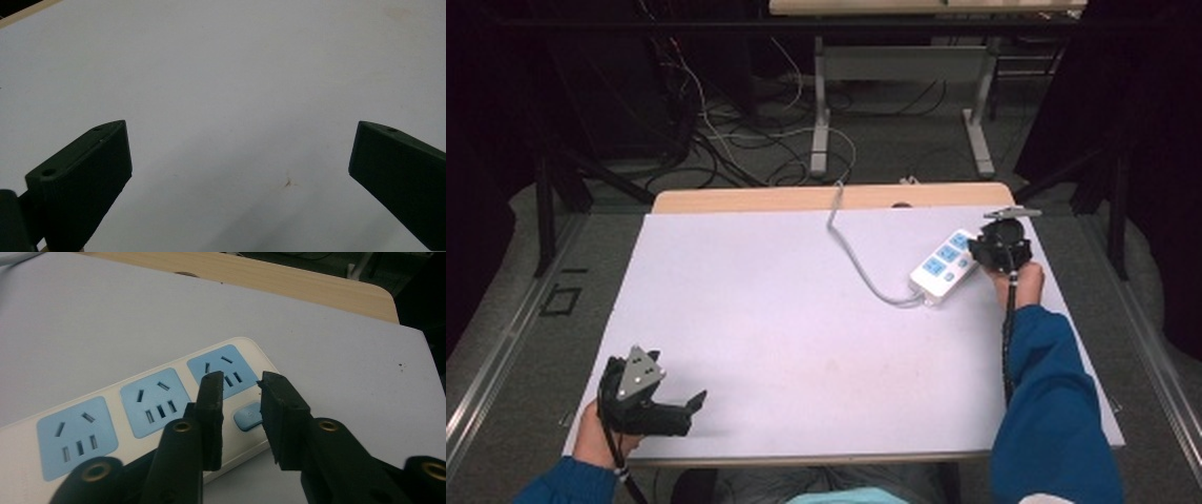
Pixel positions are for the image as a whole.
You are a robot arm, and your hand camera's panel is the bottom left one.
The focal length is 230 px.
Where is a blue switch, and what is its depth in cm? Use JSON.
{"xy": [247, 415], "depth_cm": 12.4}
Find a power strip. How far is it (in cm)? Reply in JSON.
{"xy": [105, 425], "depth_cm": 11.7}
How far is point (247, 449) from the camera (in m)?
0.115
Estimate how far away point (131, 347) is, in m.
0.187
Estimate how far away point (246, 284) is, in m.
0.250
